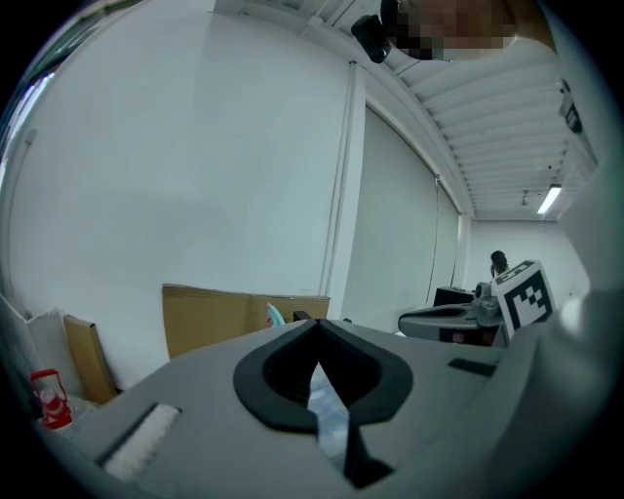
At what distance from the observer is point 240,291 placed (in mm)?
458

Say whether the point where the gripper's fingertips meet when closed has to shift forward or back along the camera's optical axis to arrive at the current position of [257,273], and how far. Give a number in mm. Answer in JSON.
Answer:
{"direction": "forward", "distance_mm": 379}

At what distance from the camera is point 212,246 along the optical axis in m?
0.413

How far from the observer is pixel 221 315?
0.410 meters

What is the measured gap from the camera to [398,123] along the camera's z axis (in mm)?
1127

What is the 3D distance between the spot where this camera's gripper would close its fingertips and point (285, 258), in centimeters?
44.0

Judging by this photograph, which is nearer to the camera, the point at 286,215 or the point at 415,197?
the point at 286,215

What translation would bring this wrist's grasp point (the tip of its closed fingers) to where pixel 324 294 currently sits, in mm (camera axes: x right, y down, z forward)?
(37, 147, 505)

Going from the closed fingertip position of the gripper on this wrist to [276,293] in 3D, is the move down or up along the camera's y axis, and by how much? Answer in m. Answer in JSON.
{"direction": "down", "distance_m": 0.115}

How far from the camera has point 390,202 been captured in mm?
1107

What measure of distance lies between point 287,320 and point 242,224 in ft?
1.230

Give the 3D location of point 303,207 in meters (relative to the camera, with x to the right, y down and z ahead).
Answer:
(-0.039, -0.162, 0.562)

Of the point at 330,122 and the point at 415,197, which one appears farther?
the point at 415,197

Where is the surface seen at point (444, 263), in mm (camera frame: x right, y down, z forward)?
(2206, 260, 2007)

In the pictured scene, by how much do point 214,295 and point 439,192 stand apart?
2864 mm

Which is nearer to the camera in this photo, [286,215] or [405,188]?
[286,215]

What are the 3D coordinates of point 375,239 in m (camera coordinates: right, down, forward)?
(0.451, -0.066, 1.019)

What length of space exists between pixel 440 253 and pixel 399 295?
133.6cm

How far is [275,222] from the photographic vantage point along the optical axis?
20.17 inches

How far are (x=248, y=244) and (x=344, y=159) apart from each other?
58.4cm

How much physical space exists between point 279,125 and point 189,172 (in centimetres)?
38.6

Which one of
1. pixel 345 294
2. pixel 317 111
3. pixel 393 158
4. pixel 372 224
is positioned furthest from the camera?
pixel 393 158

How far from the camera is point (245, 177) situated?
0.450 metres

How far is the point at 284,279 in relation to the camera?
0.535m

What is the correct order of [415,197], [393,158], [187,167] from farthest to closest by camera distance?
[415,197]
[393,158]
[187,167]

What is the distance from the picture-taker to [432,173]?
5.509 ft

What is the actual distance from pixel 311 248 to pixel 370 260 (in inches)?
23.45
